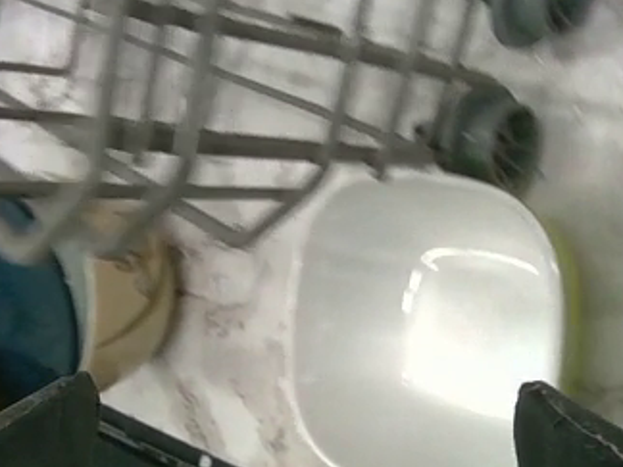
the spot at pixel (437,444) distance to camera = 26.1 cm
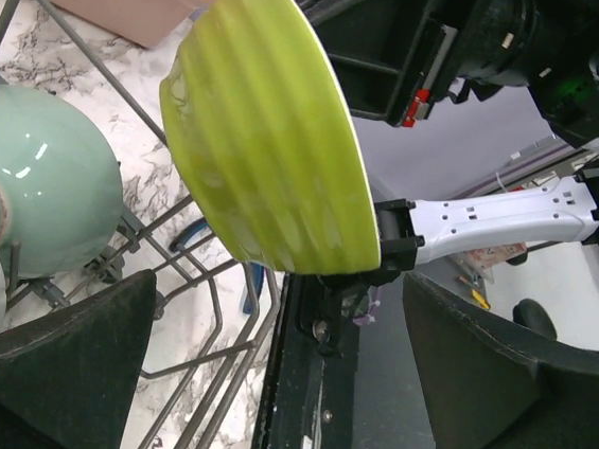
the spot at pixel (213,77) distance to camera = 11.5 cm
